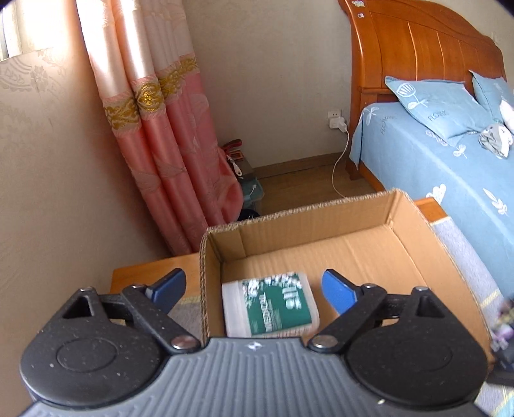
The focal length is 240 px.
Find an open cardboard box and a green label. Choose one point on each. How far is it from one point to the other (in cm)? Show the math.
Open cardboard box: pixel (321, 210), depth ≈ 26.8 cm
Green label: pixel (271, 308), depth ≈ 20.2 cm
Offset across the image ≈ 10.8 cm
Depth offset = 26.8 - 20.2 = 6.6 cm
Straight-line distance = √(offset across the image² + depth offset²) = √(10.8² + 6.6²) = 12.7 cm
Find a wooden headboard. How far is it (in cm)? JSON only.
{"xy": [418, 55], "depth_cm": 79.2}
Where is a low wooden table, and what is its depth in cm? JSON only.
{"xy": [154, 271], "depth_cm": 31.6}
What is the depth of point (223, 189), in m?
0.910
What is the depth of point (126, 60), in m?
0.296
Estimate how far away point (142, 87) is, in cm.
33.3
